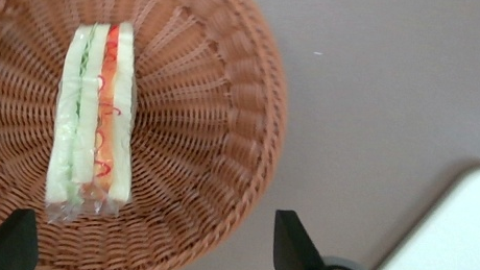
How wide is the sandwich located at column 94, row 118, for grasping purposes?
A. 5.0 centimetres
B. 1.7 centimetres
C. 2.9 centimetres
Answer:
A.
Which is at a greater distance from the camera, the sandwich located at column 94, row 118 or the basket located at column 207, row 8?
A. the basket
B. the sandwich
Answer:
A.
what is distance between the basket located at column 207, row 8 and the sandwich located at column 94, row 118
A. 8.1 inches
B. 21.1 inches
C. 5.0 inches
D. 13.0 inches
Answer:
C.
